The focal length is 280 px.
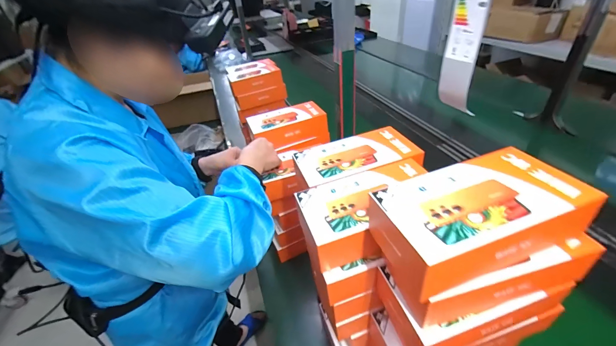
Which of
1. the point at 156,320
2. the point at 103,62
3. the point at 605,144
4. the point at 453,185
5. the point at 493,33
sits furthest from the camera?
the point at 493,33

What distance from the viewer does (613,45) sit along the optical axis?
1.611 metres

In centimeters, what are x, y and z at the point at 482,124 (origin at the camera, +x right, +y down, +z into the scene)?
(150.9, -42.1, 243.0)

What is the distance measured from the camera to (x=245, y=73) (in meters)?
1.047

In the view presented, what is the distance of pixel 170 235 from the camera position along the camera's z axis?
36.5 centimetres

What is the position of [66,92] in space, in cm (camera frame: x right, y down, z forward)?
(-35.3, -11.8, 41.0)

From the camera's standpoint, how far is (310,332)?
58.0 centimetres

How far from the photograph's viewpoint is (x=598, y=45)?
166.9cm

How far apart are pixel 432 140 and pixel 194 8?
1.028 meters

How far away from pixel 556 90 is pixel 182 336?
1.549 m

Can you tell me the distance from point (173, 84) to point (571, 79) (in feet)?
4.563

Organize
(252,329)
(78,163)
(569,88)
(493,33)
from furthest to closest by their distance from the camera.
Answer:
(493,33) → (252,329) → (569,88) → (78,163)

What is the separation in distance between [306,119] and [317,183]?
0.327m

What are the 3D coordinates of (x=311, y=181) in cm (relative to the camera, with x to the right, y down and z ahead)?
(0.5, 1.3, 40.5)

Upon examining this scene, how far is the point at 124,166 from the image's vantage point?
0.378 metres

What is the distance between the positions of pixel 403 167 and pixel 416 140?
855mm

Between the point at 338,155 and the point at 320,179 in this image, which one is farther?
the point at 338,155

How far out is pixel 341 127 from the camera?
83.4 centimetres

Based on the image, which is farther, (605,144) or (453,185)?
(605,144)

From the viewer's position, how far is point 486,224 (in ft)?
0.795

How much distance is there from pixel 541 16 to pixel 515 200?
92.24 inches

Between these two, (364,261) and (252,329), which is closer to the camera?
(364,261)

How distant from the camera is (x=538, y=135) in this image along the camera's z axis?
1.264 meters
